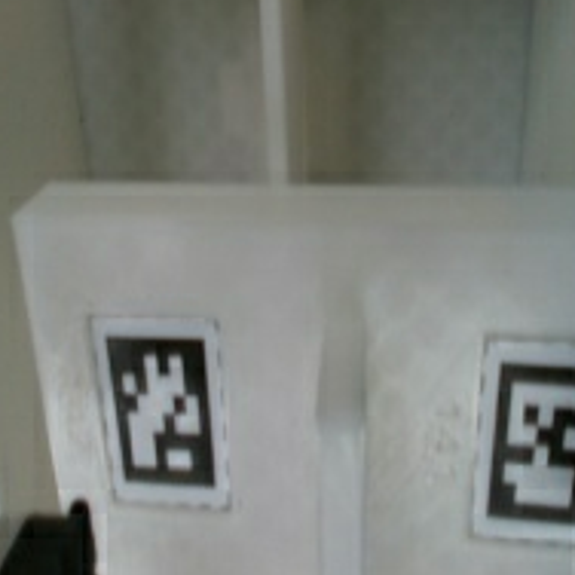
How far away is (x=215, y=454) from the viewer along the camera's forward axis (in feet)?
0.332

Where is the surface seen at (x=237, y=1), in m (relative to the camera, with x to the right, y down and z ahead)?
(-0.014, -0.043, 0.131)

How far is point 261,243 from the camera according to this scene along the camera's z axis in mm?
88

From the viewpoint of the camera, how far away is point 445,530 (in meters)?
0.097

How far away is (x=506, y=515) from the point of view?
94 mm

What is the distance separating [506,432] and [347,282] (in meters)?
0.034

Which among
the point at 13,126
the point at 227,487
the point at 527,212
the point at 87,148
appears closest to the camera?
the point at 527,212

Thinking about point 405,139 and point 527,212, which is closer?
point 527,212

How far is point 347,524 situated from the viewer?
78 mm

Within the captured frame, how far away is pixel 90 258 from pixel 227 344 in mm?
28

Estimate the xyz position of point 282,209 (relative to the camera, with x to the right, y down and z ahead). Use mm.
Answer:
(-1, -8, 89)

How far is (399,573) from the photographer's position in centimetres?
10.1

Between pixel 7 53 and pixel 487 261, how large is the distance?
0.380ft

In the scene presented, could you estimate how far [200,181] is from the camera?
144 millimetres

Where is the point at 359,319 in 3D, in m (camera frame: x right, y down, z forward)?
(0.013, 0.003, 0.089)

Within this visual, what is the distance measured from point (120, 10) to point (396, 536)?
0.106 m

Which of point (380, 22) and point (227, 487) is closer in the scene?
point (227, 487)

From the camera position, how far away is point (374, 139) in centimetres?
13.5

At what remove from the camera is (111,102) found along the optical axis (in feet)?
0.466

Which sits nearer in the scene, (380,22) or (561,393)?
(561,393)

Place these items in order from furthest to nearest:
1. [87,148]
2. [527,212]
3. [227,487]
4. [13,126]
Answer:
[87,148]
[13,126]
[227,487]
[527,212]

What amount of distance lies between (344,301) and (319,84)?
0.056 meters

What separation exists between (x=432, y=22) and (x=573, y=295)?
6.1 cm
